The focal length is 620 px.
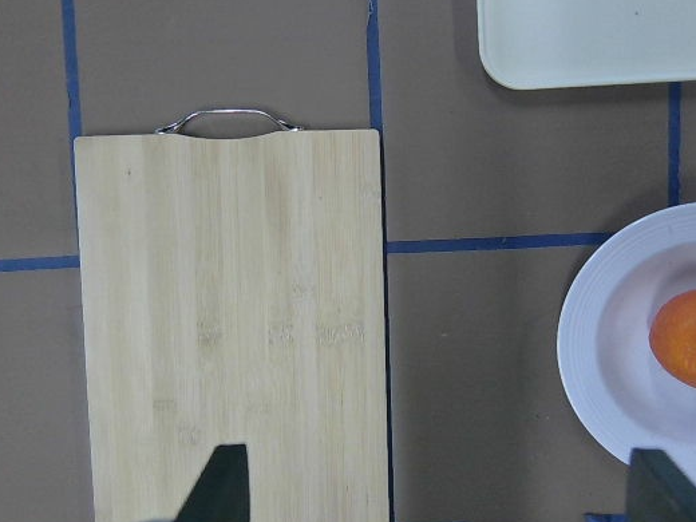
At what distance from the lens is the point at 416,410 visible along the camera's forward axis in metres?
0.52

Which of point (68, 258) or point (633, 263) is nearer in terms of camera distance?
point (633, 263)

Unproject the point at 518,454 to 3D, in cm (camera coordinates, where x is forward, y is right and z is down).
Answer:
(51.6, 14.4, 16.3)

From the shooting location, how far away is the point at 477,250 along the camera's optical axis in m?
0.51

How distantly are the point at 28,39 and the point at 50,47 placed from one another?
0.02 m

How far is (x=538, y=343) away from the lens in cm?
50.9

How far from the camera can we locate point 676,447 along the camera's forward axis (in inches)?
19.67

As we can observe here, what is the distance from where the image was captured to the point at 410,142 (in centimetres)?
49.8

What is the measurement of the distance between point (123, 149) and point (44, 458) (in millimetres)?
268

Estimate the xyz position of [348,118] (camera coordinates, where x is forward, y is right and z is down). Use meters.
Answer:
(0.498, 0.001, -0.115)

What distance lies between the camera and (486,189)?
0.50 metres

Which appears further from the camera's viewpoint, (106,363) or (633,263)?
(106,363)

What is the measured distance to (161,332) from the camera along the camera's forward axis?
20.04 inches

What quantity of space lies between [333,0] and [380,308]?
0.814ft

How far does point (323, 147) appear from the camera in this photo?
0.49 meters

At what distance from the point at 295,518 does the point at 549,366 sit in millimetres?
247

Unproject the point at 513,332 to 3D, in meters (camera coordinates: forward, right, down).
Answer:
(0.509, 0.137, 0.059)

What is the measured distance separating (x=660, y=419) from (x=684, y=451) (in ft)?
0.10

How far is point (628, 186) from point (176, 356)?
395 mm

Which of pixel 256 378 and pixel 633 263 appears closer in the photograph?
pixel 633 263

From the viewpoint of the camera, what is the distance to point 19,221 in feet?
1.69
